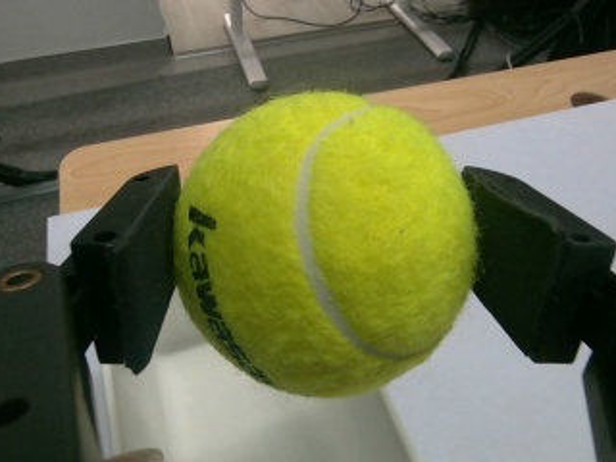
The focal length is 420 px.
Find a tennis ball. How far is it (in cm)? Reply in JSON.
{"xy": [324, 233], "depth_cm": 7.5}
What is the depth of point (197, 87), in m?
1.495
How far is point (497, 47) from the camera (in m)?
1.744
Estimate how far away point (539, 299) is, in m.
0.081
